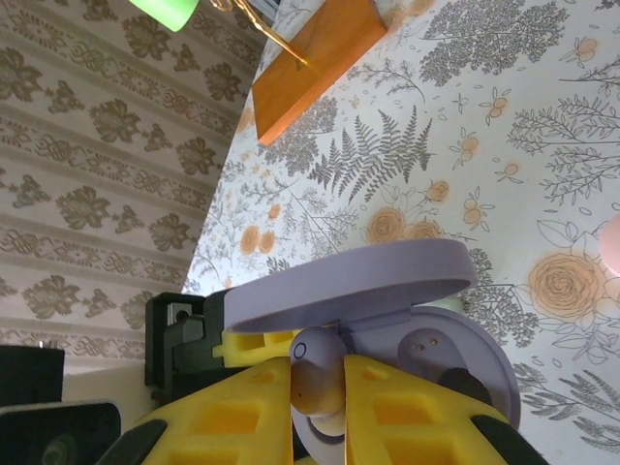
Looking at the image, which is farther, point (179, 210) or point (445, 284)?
point (179, 210)

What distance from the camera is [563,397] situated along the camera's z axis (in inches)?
8.46

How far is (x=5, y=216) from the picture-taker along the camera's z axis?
514 millimetres

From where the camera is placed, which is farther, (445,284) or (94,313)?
(94,313)

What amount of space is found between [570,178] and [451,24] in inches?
7.64

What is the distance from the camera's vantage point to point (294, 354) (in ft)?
0.302

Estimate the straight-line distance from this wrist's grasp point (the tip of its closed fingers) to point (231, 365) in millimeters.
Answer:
39

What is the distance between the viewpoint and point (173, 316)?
0.148m

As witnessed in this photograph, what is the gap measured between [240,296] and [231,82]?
681 millimetres

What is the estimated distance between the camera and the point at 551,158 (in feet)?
0.834

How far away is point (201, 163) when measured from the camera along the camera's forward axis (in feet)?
2.211

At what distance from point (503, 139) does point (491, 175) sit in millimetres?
29

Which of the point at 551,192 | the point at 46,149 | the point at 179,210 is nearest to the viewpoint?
the point at 551,192

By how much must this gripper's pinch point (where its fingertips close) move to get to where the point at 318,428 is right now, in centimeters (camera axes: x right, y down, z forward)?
(0.0, 1.6, 0.6)

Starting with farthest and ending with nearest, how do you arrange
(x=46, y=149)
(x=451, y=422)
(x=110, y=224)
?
1. (x=110, y=224)
2. (x=46, y=149)
3. (x=451, y=422)

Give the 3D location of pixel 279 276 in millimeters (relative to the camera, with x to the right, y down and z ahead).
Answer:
(-7, 9, 75)

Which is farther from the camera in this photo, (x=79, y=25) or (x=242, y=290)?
(x=79, y=25)

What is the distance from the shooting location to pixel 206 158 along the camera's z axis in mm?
680

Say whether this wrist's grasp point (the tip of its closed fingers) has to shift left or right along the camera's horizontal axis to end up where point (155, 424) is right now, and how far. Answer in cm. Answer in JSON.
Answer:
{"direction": "left", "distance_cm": 2.7}

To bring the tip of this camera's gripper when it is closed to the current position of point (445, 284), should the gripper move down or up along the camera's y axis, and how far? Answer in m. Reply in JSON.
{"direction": "up", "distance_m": 0.025}

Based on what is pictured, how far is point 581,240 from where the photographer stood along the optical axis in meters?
0.229

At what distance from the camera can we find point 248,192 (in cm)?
53.4

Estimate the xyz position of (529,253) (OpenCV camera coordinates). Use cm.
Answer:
(14.3, 1.4, 24.9)

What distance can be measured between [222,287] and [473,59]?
0.396 meters

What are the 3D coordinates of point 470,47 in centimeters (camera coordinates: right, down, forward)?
(13.7, -16.1, 32.7)

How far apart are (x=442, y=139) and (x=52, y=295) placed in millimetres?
585

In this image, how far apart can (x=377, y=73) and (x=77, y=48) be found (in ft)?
1.426
